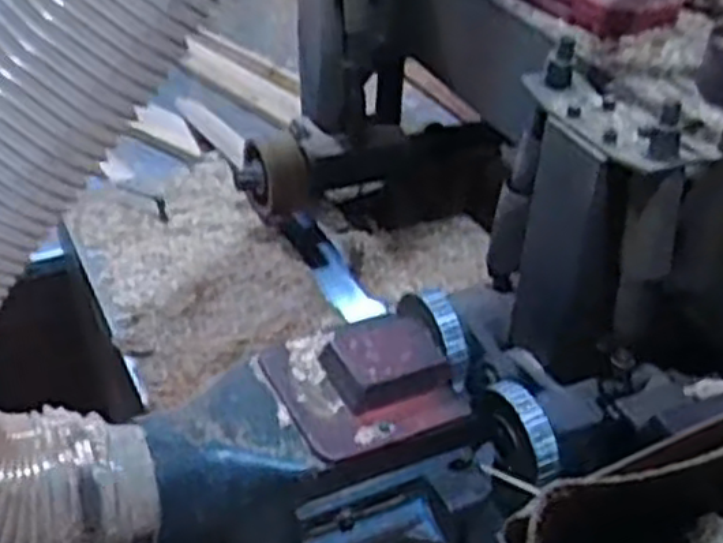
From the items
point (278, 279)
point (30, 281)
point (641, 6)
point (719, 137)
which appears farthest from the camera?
point (30, 281)

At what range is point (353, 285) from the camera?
1.160 metres

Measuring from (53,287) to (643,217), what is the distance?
2.962ft

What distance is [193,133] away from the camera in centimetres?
162.8

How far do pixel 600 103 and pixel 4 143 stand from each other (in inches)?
19.33

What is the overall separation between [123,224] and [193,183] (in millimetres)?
131

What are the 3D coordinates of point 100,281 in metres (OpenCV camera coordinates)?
(-0.320, 0.013, 1.145)

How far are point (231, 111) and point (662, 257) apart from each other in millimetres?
1034

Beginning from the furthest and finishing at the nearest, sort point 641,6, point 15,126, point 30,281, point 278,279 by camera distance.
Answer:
point 30,281, point 278,279, point 641,6, point 15,126

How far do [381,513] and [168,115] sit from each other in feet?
3.451

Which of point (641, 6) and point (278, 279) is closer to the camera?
point (641, 6)

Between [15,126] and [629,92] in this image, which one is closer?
[15,126]

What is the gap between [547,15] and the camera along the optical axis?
983 millimetres

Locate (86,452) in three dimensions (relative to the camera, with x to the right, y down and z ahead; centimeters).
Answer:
(-21.4, 14.1, 71.9)

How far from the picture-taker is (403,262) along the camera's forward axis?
1164 mm

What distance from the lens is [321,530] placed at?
2.550ft

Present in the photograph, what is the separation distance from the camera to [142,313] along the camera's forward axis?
110.0cm

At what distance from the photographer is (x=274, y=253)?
1189 mm

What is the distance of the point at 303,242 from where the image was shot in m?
1.216

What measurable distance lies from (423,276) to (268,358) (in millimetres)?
340

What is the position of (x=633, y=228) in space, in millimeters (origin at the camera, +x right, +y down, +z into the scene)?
(224, -35, 772)

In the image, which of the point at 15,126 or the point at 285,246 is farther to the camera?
the point at 285,246

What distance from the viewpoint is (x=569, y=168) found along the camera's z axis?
81.0 cm
